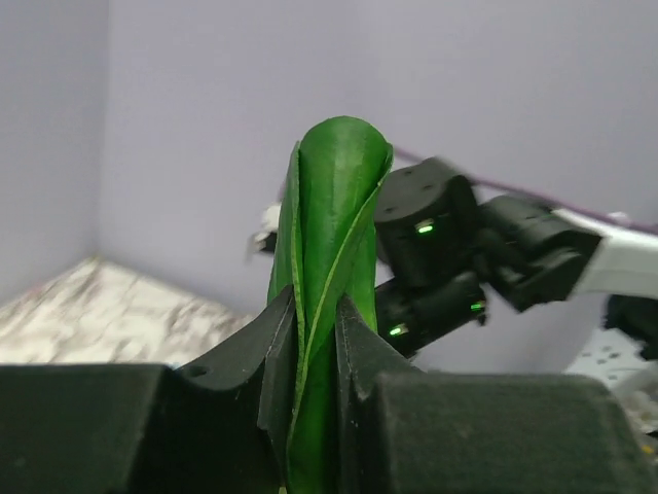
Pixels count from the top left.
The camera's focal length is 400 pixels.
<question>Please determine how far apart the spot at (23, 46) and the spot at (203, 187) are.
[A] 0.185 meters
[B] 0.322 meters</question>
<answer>[B] 0.322 meters</answer>
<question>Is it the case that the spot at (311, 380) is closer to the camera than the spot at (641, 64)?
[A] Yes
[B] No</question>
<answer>[A] Yes</answer>
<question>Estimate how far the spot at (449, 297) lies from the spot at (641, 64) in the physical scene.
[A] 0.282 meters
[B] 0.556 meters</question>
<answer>[B] 0.556 meters</answer>
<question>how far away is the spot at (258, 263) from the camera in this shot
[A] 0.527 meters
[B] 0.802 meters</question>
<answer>[B] 0.802 meters</answer>
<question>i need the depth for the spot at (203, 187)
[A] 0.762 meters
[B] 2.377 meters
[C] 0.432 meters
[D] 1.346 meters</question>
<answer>[A] 0.762 meters</answer>
